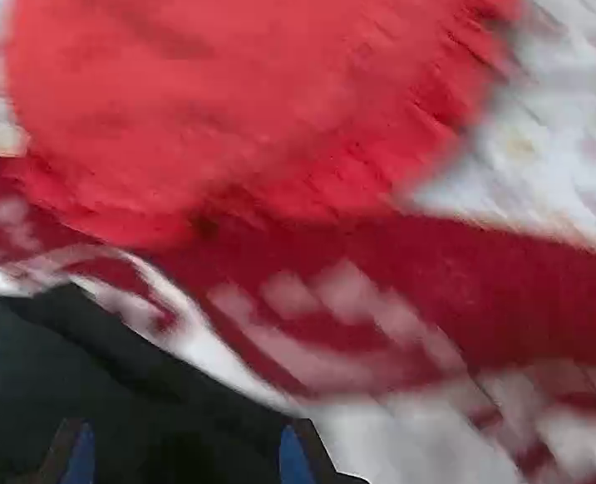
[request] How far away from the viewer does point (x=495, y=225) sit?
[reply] About 27.2 centimetres.
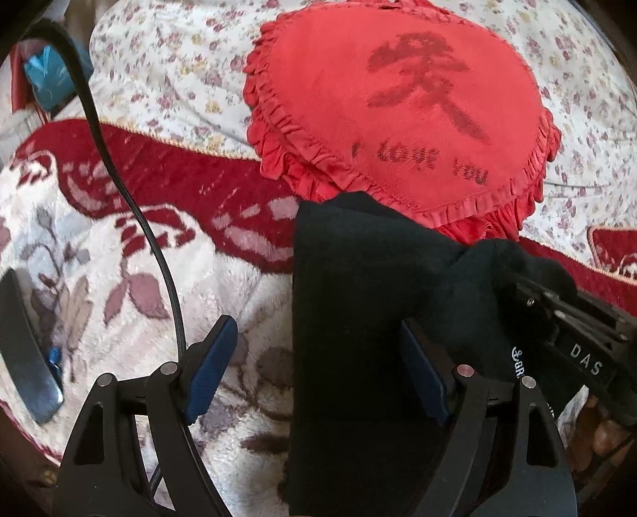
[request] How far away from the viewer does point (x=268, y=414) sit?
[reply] About 12.1 centimetres.
